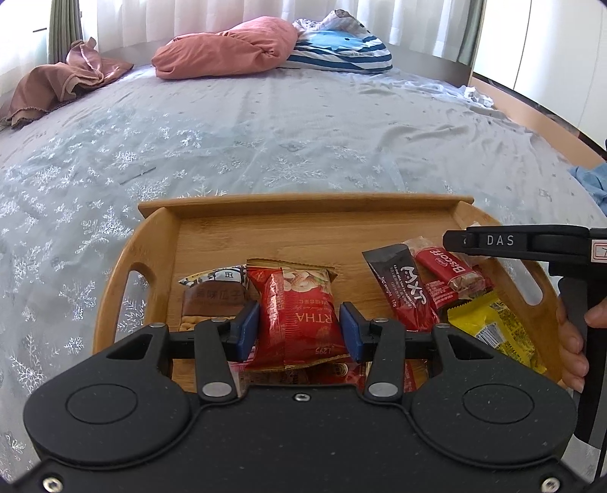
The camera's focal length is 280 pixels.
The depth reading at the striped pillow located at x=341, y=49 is 950 mm.
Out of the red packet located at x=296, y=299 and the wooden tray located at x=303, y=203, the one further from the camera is the wooden tray.
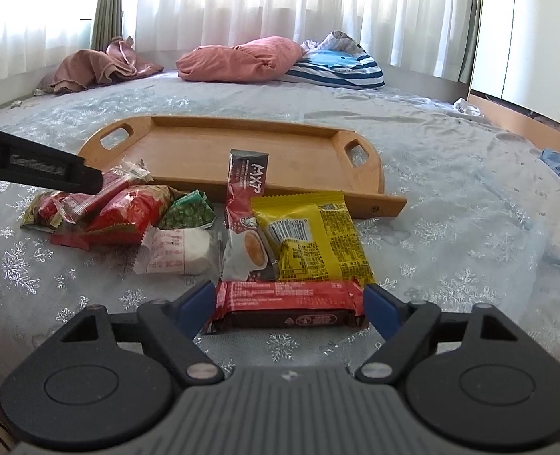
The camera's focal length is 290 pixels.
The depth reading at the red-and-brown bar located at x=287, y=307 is 155 mm.
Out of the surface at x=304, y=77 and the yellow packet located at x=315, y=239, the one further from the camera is the surface at x=304, y=77.
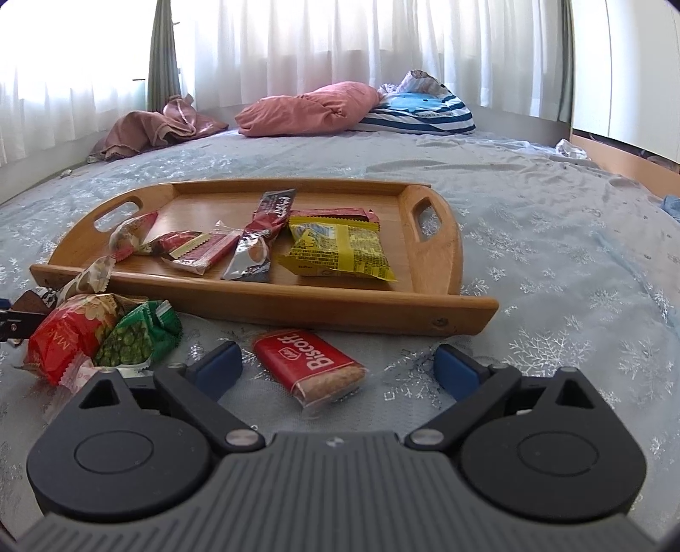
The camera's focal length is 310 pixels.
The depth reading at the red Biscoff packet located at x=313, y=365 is 136 mm.
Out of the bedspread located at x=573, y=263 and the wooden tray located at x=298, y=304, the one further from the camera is the bedspread.
